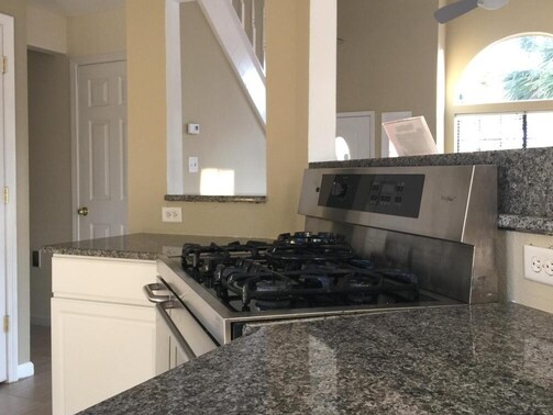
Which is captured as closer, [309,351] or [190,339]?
[309,351]

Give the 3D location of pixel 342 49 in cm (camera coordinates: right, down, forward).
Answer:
(75, -178, 658)

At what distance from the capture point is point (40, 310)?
4769mm

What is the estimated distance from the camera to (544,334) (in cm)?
98

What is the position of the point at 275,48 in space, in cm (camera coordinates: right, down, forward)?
(0, -67, 243)

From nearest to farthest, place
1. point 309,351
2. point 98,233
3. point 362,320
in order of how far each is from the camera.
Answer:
point 309,351 → point 362,320 → point 98,233

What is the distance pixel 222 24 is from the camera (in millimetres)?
3947

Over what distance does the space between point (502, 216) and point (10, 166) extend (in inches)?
121

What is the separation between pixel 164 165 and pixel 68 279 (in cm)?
77

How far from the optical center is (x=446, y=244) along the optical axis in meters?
1.34

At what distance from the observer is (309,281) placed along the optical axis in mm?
1274

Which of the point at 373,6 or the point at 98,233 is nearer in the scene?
the point at 98,233

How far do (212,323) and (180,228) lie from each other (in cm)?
157

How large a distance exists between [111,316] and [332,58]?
1288 mm

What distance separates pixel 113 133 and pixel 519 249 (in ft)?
12.4

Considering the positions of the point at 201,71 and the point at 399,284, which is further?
the point at 201,71

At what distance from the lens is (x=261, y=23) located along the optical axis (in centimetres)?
444

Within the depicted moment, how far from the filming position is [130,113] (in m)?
2.83

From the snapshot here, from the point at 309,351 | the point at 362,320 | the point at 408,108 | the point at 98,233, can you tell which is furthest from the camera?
the point at 408,108

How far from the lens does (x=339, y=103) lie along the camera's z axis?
6.57 metres

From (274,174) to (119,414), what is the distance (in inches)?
73.5

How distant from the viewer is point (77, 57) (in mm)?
4519

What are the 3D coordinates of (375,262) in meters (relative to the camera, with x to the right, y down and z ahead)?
(0.28, 0.16, 1.67)
